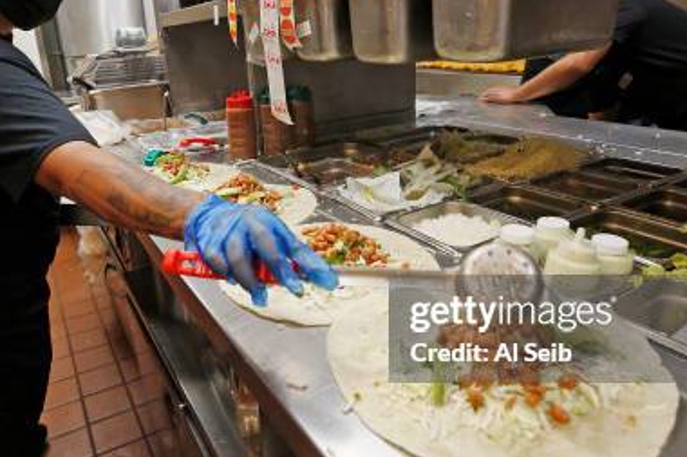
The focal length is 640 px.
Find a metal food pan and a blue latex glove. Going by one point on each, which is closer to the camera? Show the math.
Metal food pan: pixel (677, 242), depth ≈ 78.5 cm
Blue latex glove: pixel (252, 244), depth ≈ 58.8 cm
Comparison: 58.8 < 78.5
Answer: blue latex glove
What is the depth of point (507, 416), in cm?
53.7
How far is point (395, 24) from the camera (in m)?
0.83
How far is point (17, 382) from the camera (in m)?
0.99
